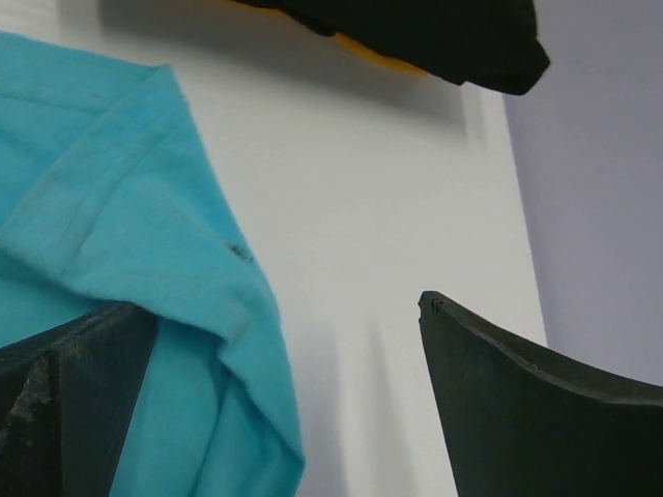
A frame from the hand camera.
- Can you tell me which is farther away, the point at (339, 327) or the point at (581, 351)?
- Between the point at (339, 327) and the point at (581, 351), the object deeper in the scene is the point at (581, 351).
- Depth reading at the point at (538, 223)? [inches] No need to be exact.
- The point at (538, 223) sits 13 inches from the camera.
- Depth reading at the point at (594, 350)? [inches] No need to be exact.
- In camera coordinates, the point at (594, 350) has a depth of 12 inches.
